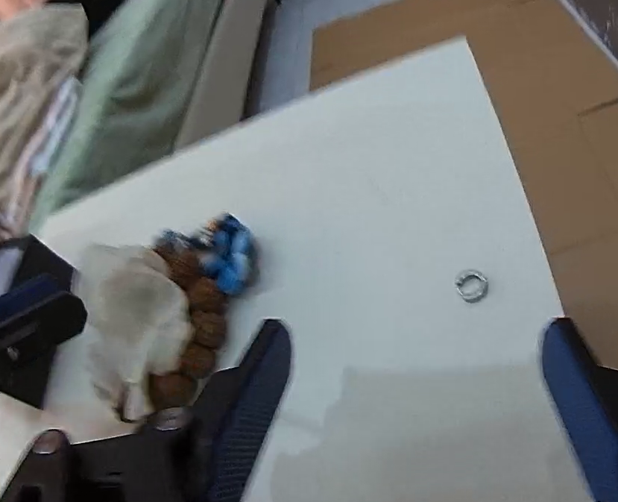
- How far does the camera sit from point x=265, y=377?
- about 10.3 centimetres
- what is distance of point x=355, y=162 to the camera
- about 25.0 centimetres
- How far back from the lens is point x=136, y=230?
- about 33.2 centimetres
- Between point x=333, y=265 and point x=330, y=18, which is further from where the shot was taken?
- point x=330, y=18
